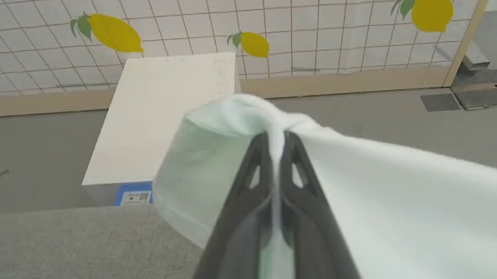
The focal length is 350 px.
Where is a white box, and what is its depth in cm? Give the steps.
Position in the image: (167, 85)
Edge pixels: (89, 192), (200, 54)
Apparent size = √((200 − 89)² + (192 − 54)²) = 177 px
True size ≈ 30.5 cm
Distance = focal length × true size ÷ apparent size = 350 × 30.5 ÷ 177 = 60.3 cm
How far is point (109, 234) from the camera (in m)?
0.227
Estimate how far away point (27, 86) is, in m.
0.700
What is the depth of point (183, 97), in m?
0.590
